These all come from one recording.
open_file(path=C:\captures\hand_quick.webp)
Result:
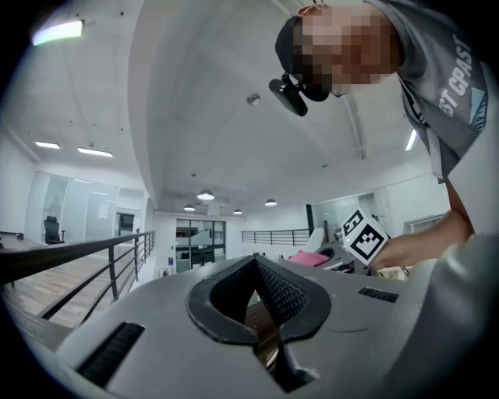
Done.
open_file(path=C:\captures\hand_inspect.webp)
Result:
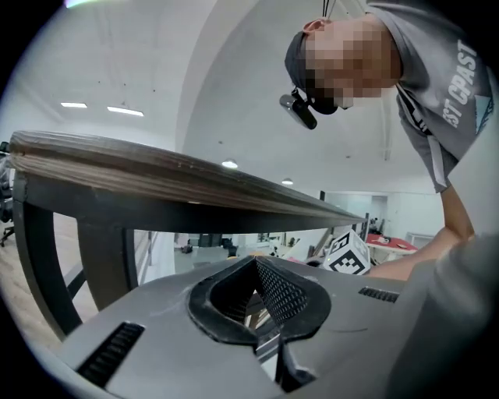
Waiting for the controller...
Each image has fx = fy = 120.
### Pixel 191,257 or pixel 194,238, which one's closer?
pixel 191,257

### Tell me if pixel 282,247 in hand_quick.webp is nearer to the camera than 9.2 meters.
yes

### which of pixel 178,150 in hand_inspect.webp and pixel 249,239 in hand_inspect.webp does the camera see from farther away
pixel 249,239 in hand_inspect.webp

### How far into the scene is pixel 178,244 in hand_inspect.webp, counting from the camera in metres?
6.72 meters

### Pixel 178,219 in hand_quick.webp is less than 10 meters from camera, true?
yes

